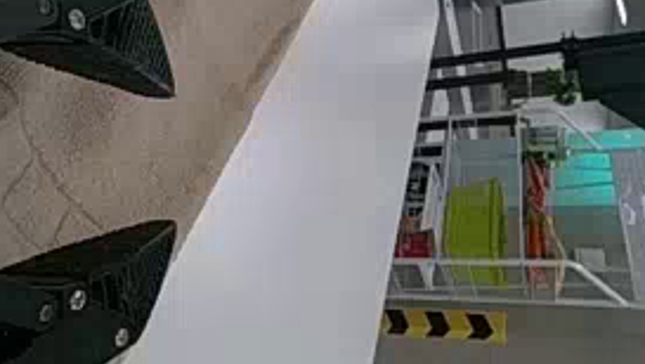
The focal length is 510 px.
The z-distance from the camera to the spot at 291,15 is 0.425 metres.
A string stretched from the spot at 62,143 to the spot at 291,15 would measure 0.238 metres.
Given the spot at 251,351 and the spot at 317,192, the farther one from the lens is the spot at 317,192.
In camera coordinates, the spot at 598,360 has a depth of 2.167 metres.
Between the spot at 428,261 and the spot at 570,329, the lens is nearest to the spot at 428,261.
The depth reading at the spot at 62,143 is 0.244 metres.
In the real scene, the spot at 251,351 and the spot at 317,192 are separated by 0.179 metres, point to point.
